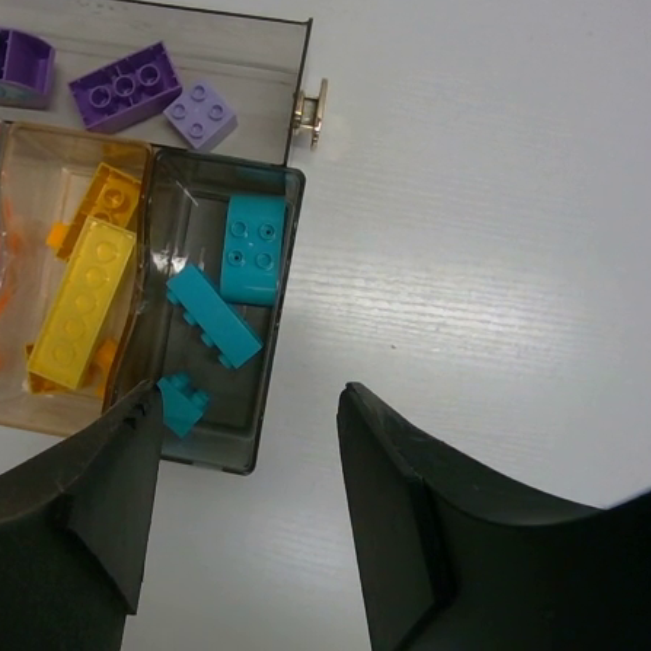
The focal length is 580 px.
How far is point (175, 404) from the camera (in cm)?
32.7
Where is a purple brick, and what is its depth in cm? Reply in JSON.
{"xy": [127, 91], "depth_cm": 35.3}
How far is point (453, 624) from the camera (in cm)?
6.7
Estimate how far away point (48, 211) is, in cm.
36.0
